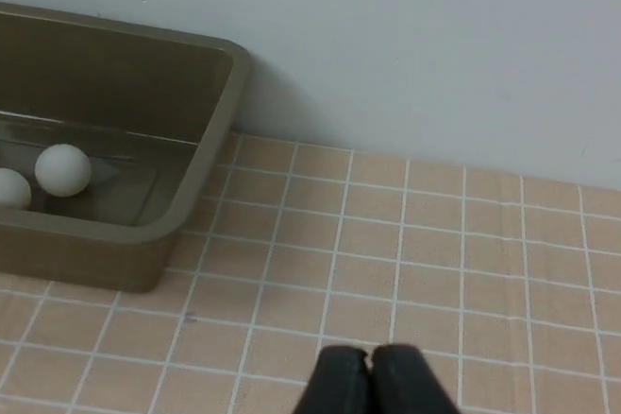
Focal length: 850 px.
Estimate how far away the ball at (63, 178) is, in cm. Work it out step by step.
Actual size ≈ 4.0 cm
Edges: (63, 144), (63, 197)
Size in the image = 197 - 144 = 53 px
Distance from the camera = focal length * actual size / size in the image = 850 * 4.0 / 53 = 64.2 cm
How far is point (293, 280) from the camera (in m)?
0.614
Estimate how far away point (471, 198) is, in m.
0.690
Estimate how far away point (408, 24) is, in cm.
63.8
